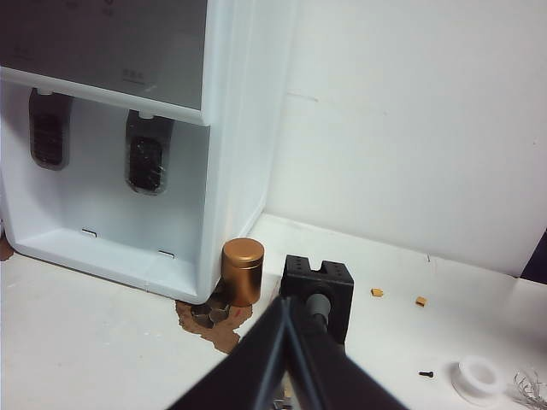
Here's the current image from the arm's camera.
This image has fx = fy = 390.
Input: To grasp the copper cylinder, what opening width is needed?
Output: 0.043 meters
